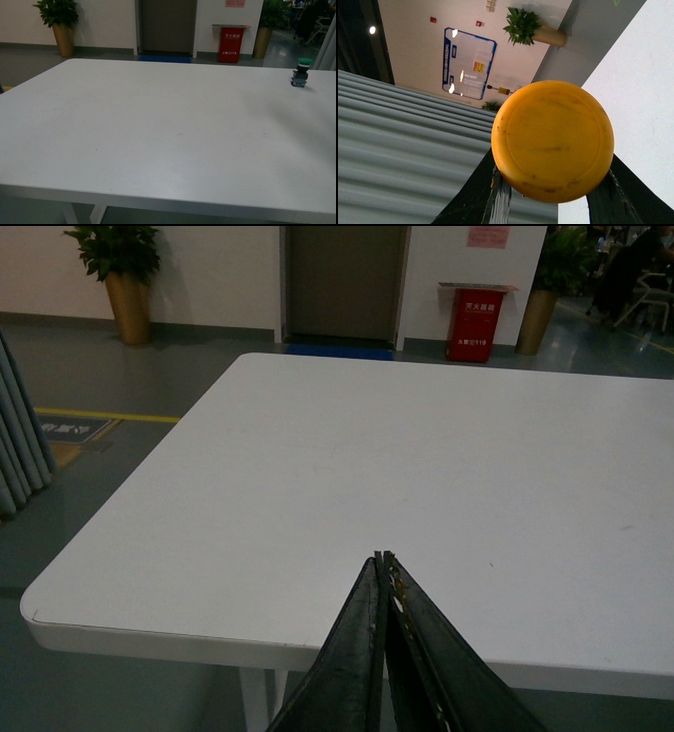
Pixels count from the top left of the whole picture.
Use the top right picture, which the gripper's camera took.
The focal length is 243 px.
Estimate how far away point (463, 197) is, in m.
0.063
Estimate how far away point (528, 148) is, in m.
0.072
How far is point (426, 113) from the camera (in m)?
1.408
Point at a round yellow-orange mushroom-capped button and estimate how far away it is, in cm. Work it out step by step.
Pixel: (552, 139)
Edges: (552, 80), (552, 203)
Size in pixels = 203 - 80 = 123 px
Real size ≈ 3.7 cm
Depth = focal length * real size / size in pixels = 243 * 3.7 / 123 = 7.3 cm
